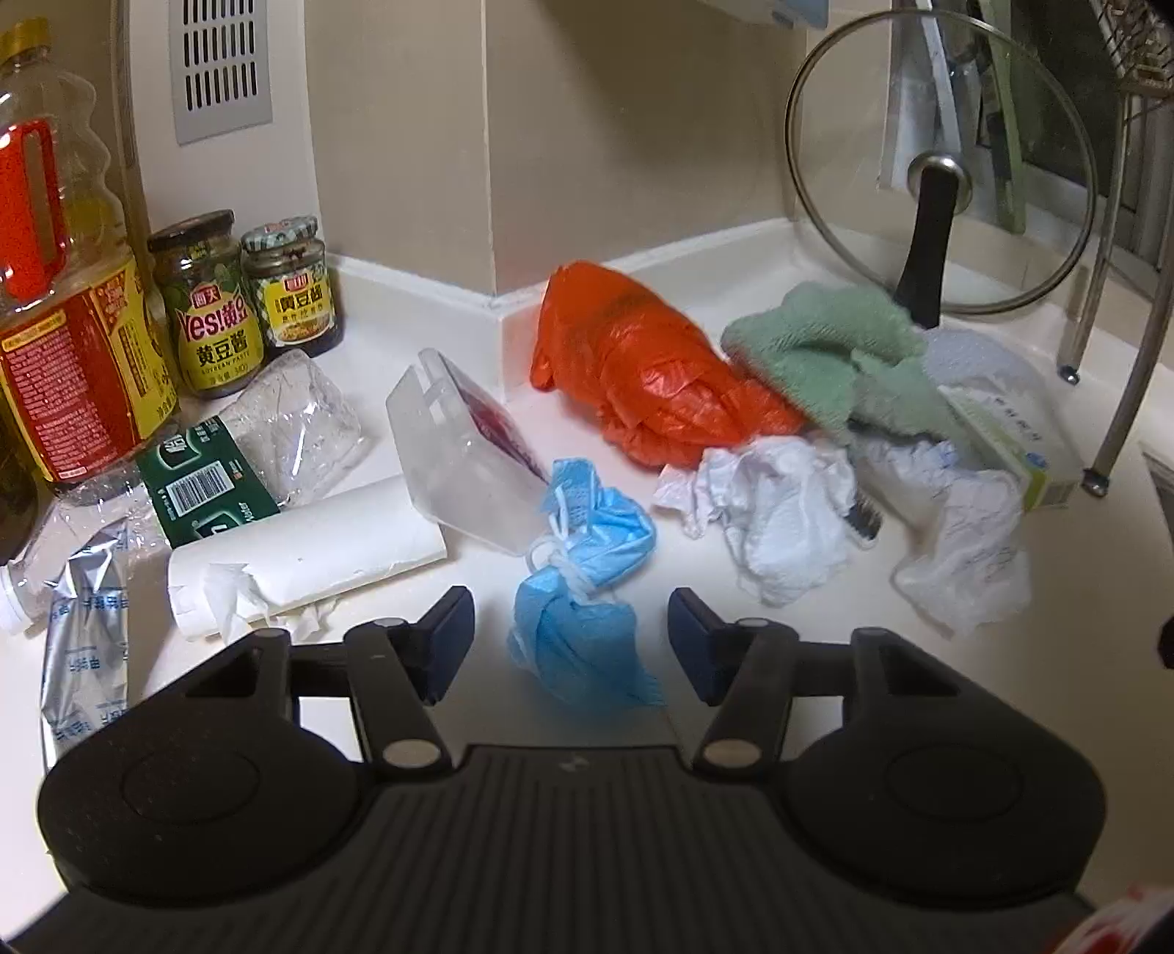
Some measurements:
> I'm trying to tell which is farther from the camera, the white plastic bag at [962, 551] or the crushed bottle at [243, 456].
crushed bottle
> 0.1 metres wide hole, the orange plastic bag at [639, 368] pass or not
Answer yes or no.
Yes
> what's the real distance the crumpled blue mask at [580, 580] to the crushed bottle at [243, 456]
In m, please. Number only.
0.183
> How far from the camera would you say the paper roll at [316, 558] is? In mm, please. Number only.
183
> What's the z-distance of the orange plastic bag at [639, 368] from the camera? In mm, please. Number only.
217
